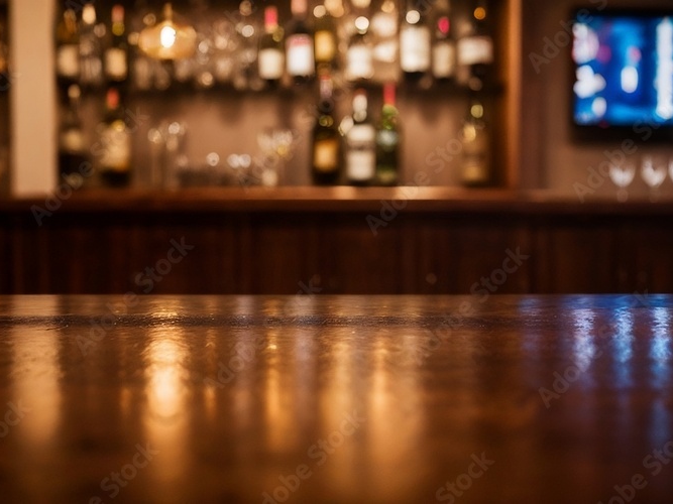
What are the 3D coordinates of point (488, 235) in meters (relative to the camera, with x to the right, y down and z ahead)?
(0.56, -0.06, 2.81)

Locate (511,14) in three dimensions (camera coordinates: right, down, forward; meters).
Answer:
(0.68, -0.92, 2.94)

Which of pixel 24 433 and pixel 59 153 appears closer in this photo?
pixel 24 433

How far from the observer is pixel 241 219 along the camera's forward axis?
2.80 metres

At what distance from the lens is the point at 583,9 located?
10.6 ft

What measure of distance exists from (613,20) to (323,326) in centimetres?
305

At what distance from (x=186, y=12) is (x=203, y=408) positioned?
3078 millimetres

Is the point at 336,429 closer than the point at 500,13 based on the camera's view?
Yes

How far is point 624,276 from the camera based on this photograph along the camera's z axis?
2844mm

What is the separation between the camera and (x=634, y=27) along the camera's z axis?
319cm

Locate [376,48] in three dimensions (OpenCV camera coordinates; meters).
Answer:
(0.16, -0.81, 3.06)

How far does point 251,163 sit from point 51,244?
0.82m

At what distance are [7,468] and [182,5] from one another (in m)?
3.12

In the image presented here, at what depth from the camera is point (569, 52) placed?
3.24m

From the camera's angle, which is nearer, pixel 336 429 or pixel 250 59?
pixel 336 429

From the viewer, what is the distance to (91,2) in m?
3.12

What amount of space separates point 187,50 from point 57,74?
2.54ft

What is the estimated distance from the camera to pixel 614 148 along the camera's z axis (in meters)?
3.33

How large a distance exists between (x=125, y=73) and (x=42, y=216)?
0.69 m

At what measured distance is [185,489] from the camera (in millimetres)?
237

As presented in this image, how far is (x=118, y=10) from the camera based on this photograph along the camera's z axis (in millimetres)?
3093
